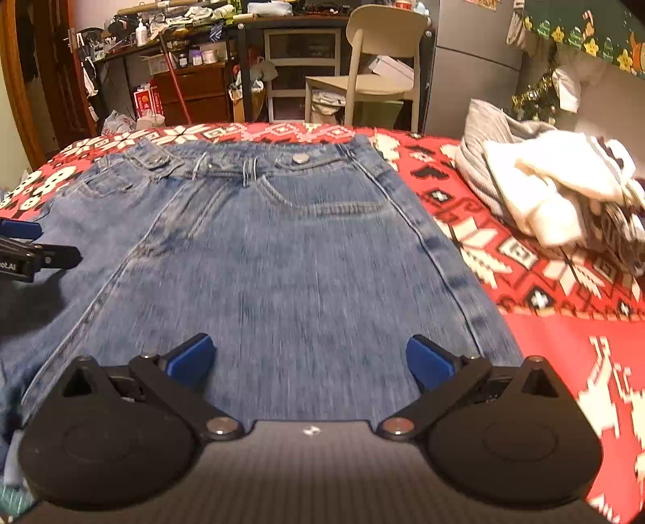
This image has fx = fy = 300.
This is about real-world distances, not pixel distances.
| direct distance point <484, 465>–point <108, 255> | 0.251 m |
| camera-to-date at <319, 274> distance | no date in this image |
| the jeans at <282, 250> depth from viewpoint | 0.200 m |
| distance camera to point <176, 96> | 1.476 m |
